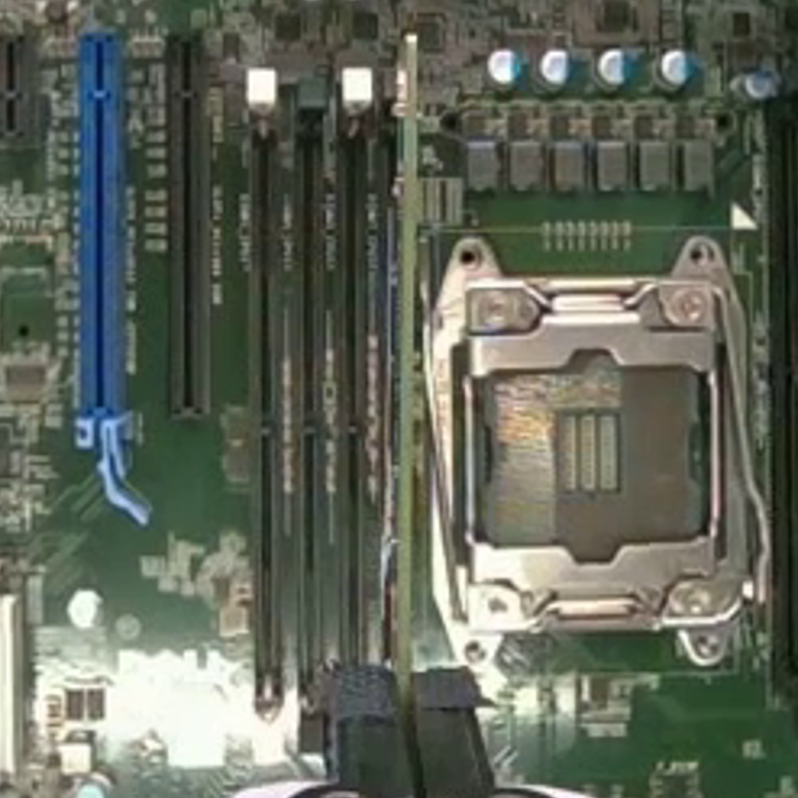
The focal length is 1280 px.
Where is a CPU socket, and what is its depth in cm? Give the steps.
Position in the image: (592, 470)
Opposite edges: (596, 279), (596, 628)
Size in the image = 628 - 279 = 349 px
True size ≈ 8.3 cm
Depth = focal length × true size / size in the image = 1280 × 8.3 / 349 = 30.4 cm
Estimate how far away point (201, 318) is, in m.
0.31
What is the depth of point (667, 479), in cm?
30.6
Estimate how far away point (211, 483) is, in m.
0.31
